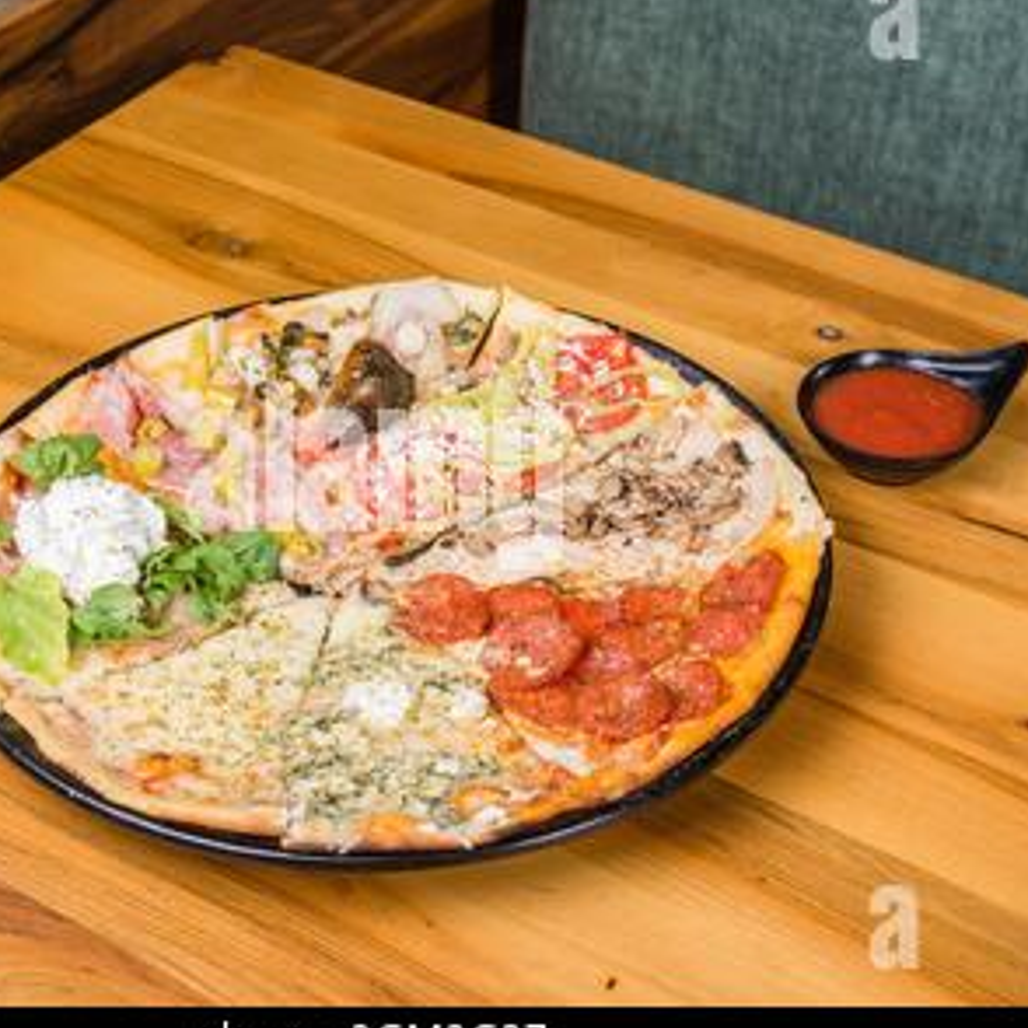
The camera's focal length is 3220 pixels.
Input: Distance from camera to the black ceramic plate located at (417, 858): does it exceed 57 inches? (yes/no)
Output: No
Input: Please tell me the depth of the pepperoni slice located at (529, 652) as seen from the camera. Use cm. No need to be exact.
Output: About 124 centimeters
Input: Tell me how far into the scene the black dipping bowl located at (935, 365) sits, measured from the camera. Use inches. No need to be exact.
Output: About 55 inches
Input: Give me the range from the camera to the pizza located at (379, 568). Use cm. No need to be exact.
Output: About 131 centimeters
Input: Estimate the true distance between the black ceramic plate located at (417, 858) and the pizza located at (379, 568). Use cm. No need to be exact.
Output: About 18 centimeters
